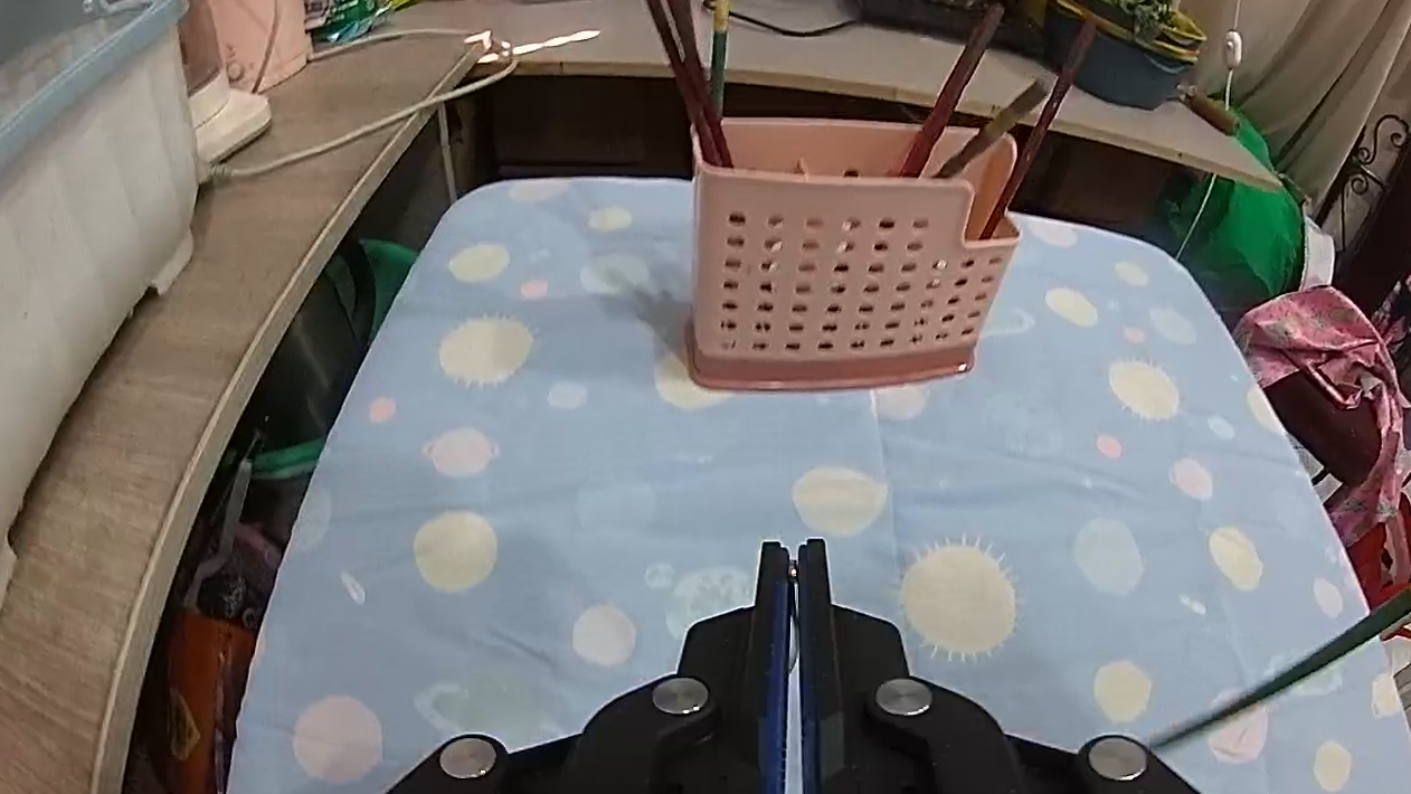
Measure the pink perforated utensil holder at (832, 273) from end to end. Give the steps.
True size ≈ 15.7 cm
Edge pixels: (851, 385), (857, 120)
Apparent size = sqrt((857 - 851)^2 + (385 - 120)^2) = 265 px
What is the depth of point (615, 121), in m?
0.812
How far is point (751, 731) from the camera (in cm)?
7.6
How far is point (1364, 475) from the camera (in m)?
0.915
